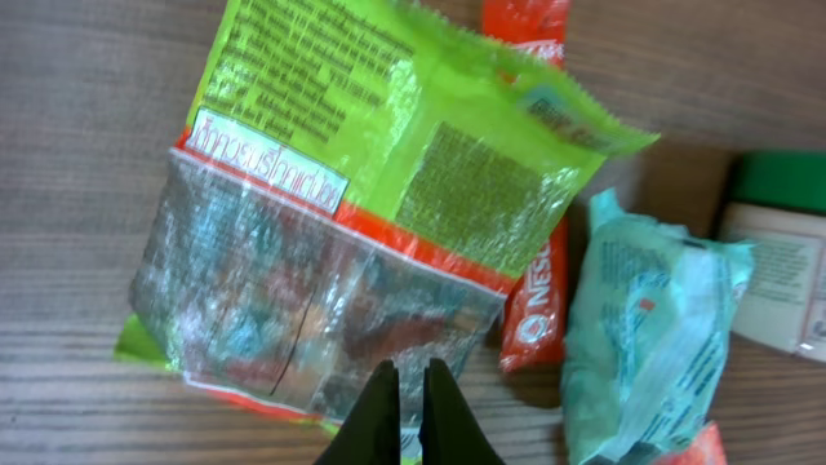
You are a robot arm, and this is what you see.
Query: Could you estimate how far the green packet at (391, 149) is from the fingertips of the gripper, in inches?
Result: Around 3.0 inches, I'd say.
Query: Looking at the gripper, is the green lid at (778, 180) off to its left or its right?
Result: Should be right.
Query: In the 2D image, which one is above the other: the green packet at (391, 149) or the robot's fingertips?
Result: In the 2D image, the green packet at (391, 149) is above the robot's fingertips.
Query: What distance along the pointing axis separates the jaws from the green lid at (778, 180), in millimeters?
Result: The green lid at (778, 180) is 95 millimeters ahead.
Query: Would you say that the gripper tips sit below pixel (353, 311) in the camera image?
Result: Yes.
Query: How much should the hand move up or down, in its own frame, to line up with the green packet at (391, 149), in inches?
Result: The gripper should go 1.4 inches up.
